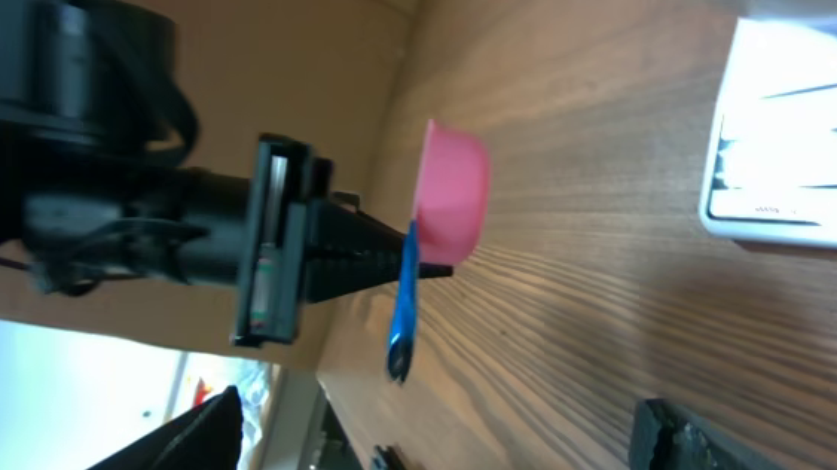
**Question:** depth of the pink scoop
Use inches. Reply in plain English.
**Answer:** Its depth is about 8.9 inches.

**Question:** depth of the scale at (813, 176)
Use inches. Reply in plain English.
**Answer:** Its depth is about 7.4 inches.

**Question:** Align with the scale: left or right? Reply in plain English.
**Answer:** From what I can see, right.

**Question:** The scale: does the gripper go up or down in its camera picture to point straight at it? Reply in plain English.
**Answer:** Looks like up.

**Question:** In which direction and by how much should the end effector translate sideways to align with the pink scoop, in inches? Reply in plain English.
**Answer:** 0.1 inches to the right to line up with the pink scoop.

